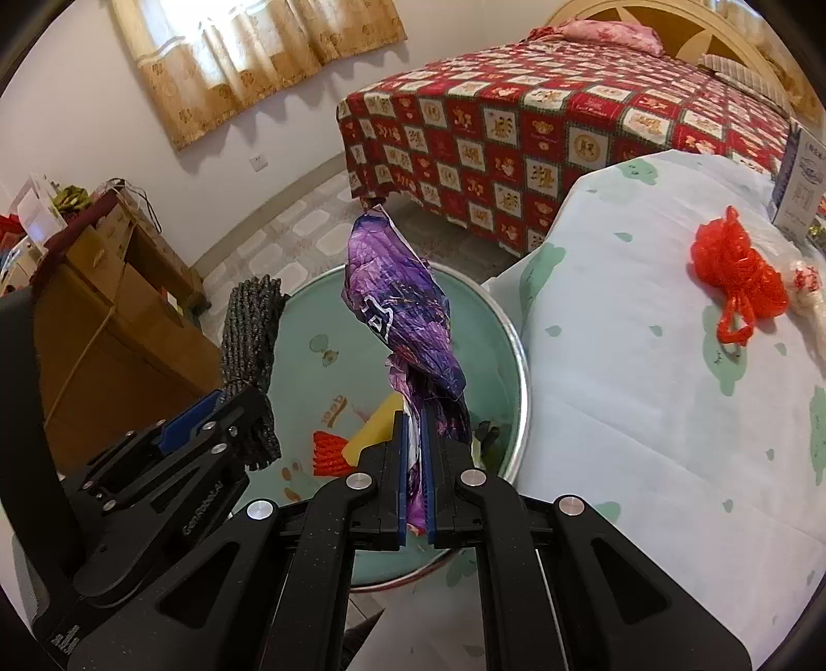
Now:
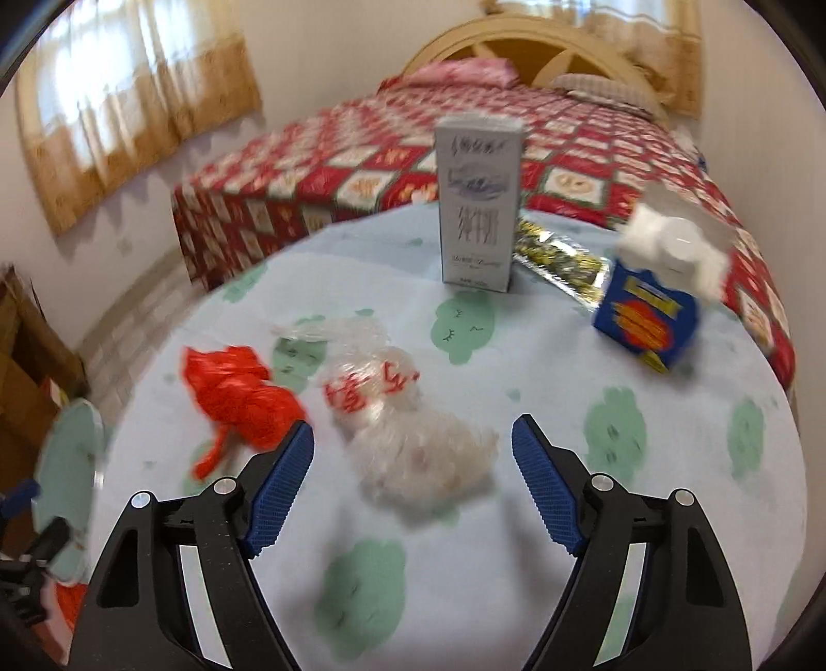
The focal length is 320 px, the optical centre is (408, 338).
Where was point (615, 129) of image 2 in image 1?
[772, 124]
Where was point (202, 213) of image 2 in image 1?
[394, 121]
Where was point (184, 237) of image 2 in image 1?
[351, 149]
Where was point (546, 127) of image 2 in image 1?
[729, 109]
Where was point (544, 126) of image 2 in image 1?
[727, 107]
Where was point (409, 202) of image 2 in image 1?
[696, 150]
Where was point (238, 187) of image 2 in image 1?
[471, 91]
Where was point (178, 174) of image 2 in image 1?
[320, 96]
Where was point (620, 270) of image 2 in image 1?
out of view
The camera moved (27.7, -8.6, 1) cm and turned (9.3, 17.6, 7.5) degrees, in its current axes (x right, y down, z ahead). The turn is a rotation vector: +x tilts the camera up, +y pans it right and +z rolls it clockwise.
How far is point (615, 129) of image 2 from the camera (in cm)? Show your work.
Match in image 1: (772, 124)
Lens distortion: too large to triangulate
Depth ≈ 70.3 cm
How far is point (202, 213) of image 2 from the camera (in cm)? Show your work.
Match in image 1: (394, 121)
Lens distortion: too large to triangulate
Depth ≈ 76.8 cm
